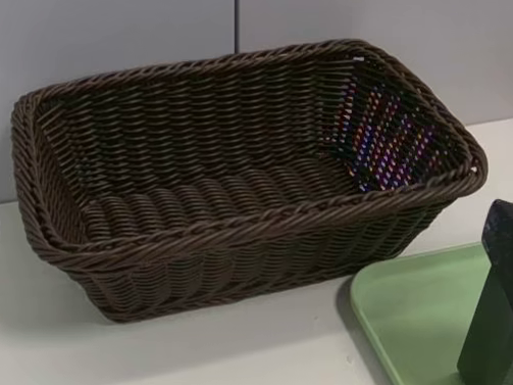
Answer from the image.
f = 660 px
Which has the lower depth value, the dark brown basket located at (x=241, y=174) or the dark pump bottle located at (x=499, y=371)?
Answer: dark pump bottle
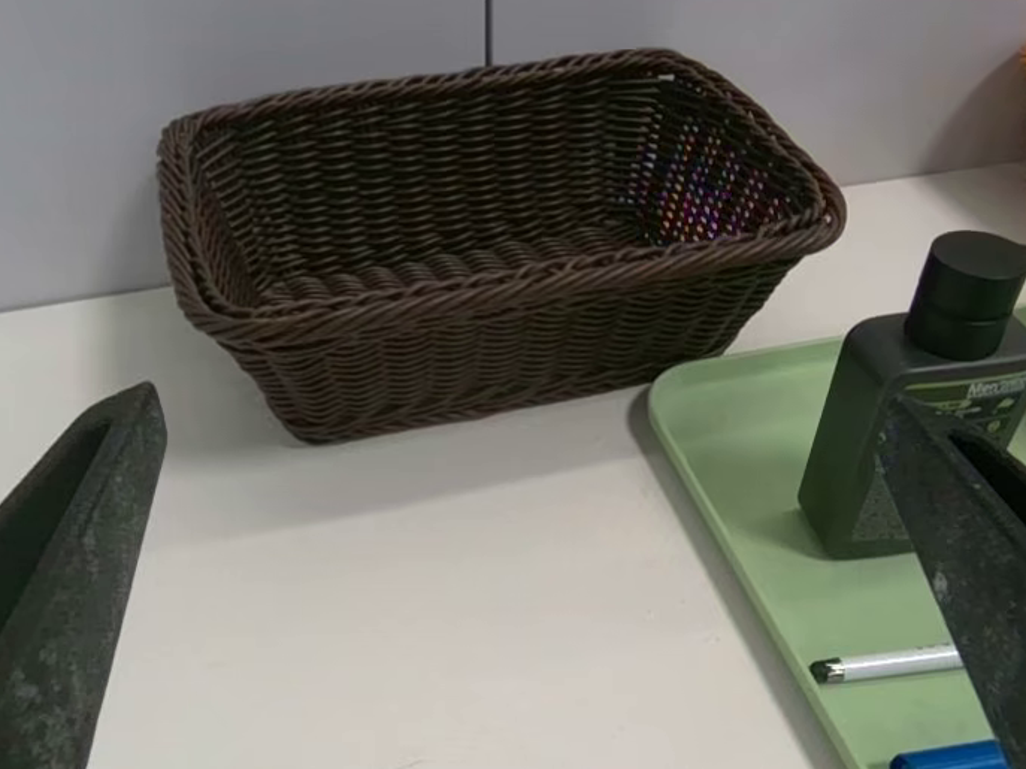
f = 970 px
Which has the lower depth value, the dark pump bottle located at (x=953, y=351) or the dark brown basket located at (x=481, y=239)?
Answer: dark pump bottle
